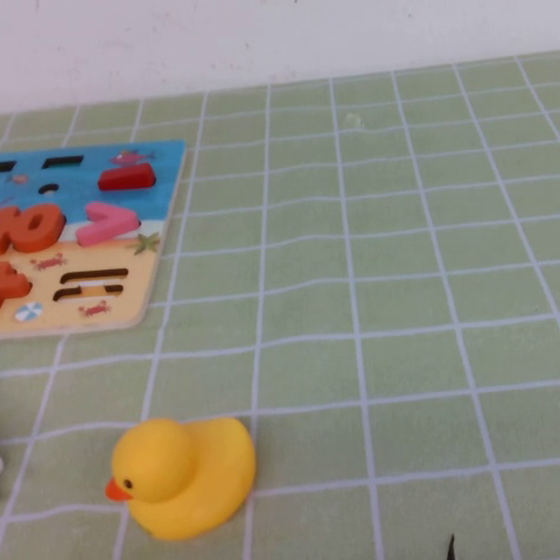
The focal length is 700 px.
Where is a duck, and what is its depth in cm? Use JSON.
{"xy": [181, 477], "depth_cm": 28.3}
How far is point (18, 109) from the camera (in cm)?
58.0
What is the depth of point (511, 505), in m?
0.30
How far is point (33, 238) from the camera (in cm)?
42.9
